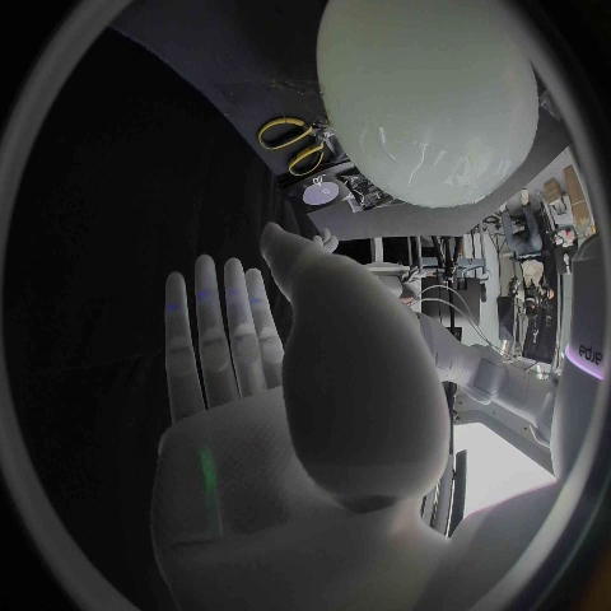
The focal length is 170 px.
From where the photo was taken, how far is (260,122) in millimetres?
214

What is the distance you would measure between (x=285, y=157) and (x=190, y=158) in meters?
0.280

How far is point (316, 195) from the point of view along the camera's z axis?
420 millimetres

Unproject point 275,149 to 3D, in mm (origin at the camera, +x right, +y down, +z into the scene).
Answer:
(-50, -236, 279)

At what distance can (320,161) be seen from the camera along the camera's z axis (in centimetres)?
31.0

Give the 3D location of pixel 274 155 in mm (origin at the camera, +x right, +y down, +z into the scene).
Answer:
(-55, -237, 296)

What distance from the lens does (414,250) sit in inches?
60.73

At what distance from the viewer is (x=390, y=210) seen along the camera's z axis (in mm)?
471

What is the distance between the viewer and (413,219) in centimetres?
48.9

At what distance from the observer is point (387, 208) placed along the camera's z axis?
46.1 cm

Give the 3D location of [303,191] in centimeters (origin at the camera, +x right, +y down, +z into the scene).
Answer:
(0.5, -22.4, 39.8)

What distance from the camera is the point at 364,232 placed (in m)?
0.634

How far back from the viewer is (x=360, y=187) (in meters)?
0.372

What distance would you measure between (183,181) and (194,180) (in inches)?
1.18
